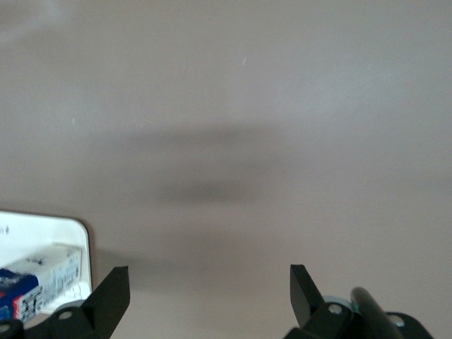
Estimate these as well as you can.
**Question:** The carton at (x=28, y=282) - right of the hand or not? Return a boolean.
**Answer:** false

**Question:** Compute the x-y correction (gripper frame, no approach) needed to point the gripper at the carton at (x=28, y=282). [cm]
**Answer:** left 30.0 and down 14.6

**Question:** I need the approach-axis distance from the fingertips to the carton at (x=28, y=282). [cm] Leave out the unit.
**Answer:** 24.9

